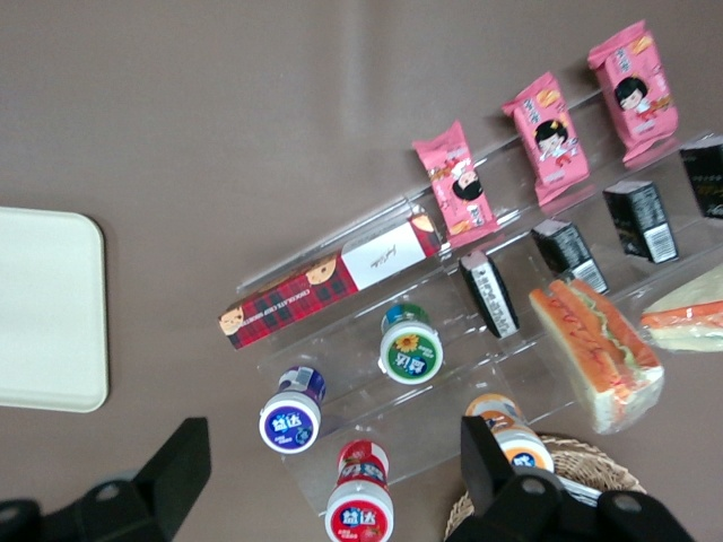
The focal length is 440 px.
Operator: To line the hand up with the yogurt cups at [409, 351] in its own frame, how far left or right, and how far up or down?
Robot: right by 1.8 inches / down by 1.8 inches
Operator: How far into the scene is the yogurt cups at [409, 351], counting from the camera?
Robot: 15.0 inches
